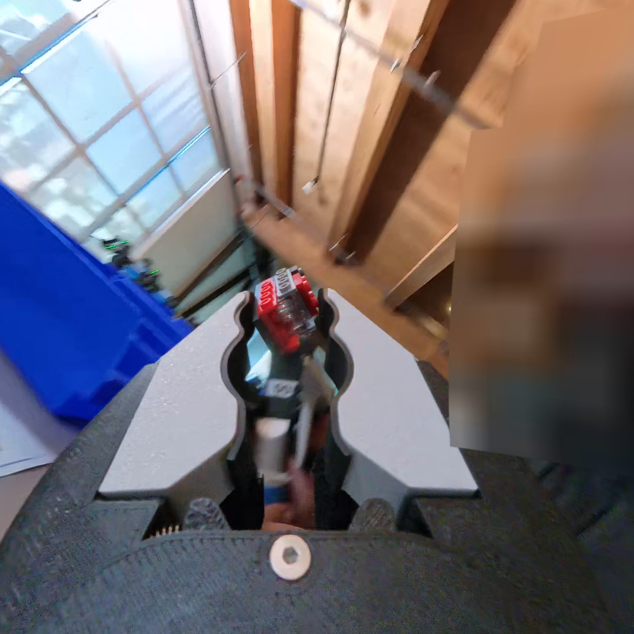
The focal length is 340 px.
- hey which is further back, the blue bin at <39, 299> or pixel <259, 116>
(a) pixel <259, 116>
(b) the blue bin at <39, 299>
- a
- At what distance from the camera does pixel <118, 60> appear?
(a) 123cm
(b) 26cm
(c) 56cm
(d) 267cm
- d
- Find the real distance, not the image one, between pixel <422, 500> and the blue bin at <39, 299>.
(a) 20cm
(b) 34cm
- b
- In three-dimensional space, how far apart are pixel <259, 116> and pixel <57, 297>?
(a) 97cm
(b) 427cm
(c) 204cm
(d) 897cm
- b
- Which of pixel <319, 445> and pixel <170, 303> is the camera farther from?
(a) pixel <170, 303>
(b) pixel <319, 445>
- a
